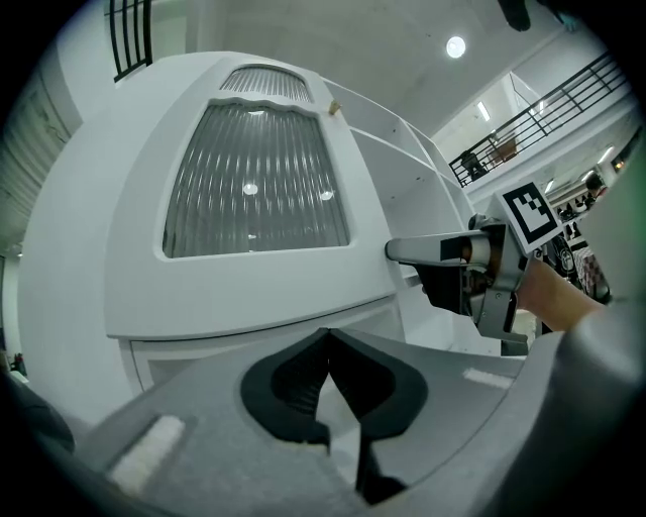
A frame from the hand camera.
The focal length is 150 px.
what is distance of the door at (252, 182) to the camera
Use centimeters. 13.8 centimeters.
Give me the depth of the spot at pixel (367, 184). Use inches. Roughly 7.6 inches.
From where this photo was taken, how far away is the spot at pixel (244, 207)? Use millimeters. It's 129 millimeters away.
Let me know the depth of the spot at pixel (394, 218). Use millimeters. Estimated at 584 millimeters.
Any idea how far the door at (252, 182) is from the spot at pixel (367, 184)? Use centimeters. Just about 14.5 centimeters.
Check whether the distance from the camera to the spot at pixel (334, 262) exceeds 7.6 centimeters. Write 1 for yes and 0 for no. 1
